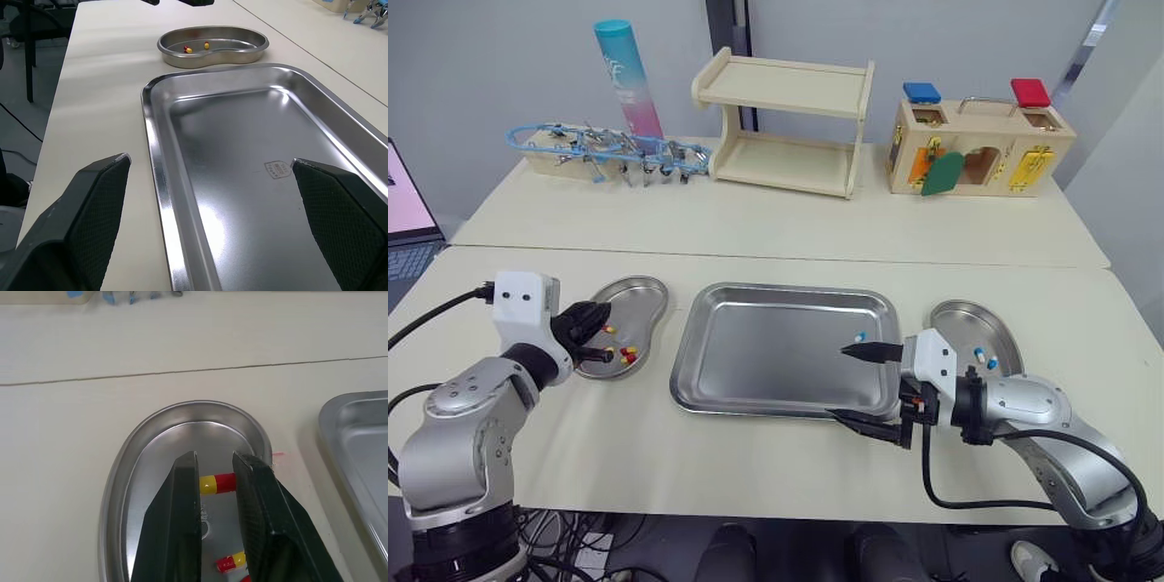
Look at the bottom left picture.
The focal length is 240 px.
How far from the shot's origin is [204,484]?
93 mm

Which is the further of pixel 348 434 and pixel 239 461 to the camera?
pixel 348 434

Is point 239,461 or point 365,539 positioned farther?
point 365,539

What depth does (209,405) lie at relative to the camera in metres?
0.206

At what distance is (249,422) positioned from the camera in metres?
0.193

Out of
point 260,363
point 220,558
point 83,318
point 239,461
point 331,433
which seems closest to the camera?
point 239,461

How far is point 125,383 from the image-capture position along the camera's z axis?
25.7 centimetres

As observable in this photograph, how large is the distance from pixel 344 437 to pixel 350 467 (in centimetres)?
5.3

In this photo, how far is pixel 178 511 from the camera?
63 millimetres

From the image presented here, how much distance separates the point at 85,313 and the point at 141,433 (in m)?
0.289

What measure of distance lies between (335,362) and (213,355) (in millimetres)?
140

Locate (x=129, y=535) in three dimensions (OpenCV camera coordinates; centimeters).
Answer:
(-4.4, 6.5, 15.4)

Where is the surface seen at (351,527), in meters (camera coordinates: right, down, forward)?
(0.100, 0.059, 0.154)

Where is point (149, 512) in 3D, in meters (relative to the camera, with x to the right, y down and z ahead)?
(-0.013, 0.022, 0.067)

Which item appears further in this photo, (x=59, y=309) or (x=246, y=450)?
(x=59, y=309)

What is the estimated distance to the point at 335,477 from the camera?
0.178 metres

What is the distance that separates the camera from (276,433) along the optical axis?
0.675 ft

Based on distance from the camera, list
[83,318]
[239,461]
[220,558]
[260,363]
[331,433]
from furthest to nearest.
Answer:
1. [83,318]
2. [260,363]
3. [331,433]
4. [220,558]
5. [239,461]

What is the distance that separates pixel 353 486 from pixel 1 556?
222 mm

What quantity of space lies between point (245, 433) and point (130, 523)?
4.31 inches

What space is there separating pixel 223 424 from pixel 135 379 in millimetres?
119

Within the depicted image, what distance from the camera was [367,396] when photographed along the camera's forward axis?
20.7cm

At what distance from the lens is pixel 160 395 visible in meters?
0.243
